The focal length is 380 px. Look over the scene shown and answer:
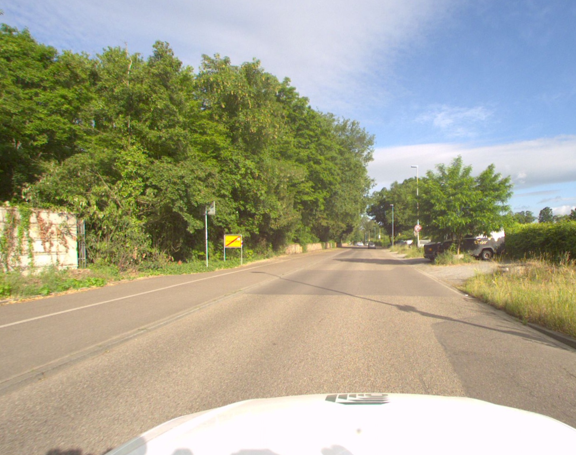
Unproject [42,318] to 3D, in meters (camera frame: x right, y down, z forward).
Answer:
(-4.48, 1.71, 7.98)

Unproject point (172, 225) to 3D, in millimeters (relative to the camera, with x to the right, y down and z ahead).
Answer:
(-5212, -47, 19228)

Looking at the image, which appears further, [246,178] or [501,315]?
[246,178]

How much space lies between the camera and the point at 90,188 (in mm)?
19005

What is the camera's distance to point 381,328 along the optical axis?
635 centimetres

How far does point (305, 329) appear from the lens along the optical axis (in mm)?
6497

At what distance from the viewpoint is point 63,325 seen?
7216 mm

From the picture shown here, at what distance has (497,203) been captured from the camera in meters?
19.4

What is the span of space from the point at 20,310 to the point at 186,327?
3.93 meters

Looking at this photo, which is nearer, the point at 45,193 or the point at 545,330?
the point at 545,330

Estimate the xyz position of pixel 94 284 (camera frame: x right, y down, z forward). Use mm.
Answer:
(-5655, 1723, 12601)

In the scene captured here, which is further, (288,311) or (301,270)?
(301,270)

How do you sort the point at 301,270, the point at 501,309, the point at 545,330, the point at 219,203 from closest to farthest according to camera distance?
the point at 545,330 < the point at 501,309 < the point at 301,270 < the point at 219,203

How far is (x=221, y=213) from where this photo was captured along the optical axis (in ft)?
74.0

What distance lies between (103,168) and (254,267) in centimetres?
868

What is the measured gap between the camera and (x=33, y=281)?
10.8 meters

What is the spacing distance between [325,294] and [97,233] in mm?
14721

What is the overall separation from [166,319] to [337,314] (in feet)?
10.5

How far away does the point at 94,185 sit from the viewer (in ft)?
64.8

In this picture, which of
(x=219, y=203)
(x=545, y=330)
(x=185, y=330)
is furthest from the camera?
(x=219, y=203)

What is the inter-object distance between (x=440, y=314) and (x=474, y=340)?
1995mm

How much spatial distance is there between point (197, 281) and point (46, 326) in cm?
682

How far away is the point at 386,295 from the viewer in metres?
10.1
